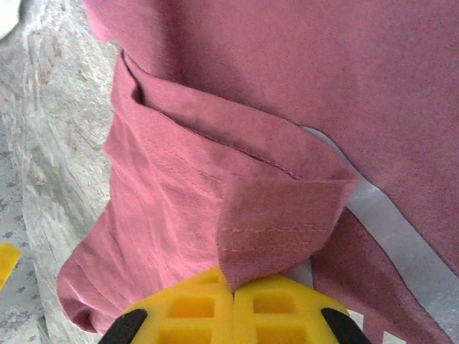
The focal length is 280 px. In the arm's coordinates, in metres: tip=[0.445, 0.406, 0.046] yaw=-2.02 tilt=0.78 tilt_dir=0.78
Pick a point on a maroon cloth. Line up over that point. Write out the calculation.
Maroon cloth: pixel (219, 179)
Going straight down, the gripper lands at: (270, 254)
Error right in the picture ~ -0.012 m
Error up in the picture ~ 0.031 m
Picture right, in the arm's axes = (cos(yaw), sin(yaw)) = (cos(-2.02), sin(-2.02)) = (-0.434, -0.901)
Picture up, in the arm's axes = (-sin(yaw), cos(yaw)) = (0.901, -0.434)
Move = error right * picture right + error up * picture up = -0.012 * (-0.434, -0.901) + 0.031 * (0.901, -0.434) = (0.033, -0.003) m
Target = tip + move = (0.445, 0.406) + (0.033, -0.003) = (0.478, 0.403) m
Length of the move = sqrt(0.033**2 + (-0.003)**2) = 0.033 m
Lined up to begin with (within 0.02 m)? 0.033 >= 0.02, so no
